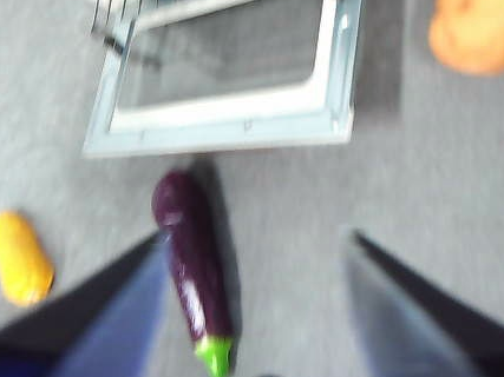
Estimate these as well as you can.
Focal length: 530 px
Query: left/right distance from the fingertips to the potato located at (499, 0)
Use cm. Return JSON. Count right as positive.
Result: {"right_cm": 13.6}
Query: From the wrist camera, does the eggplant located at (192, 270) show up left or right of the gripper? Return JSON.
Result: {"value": "left"}
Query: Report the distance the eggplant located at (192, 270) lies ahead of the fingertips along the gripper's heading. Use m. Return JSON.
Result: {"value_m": 0.240}
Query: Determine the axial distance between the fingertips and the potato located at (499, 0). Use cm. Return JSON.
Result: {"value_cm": 19.8}
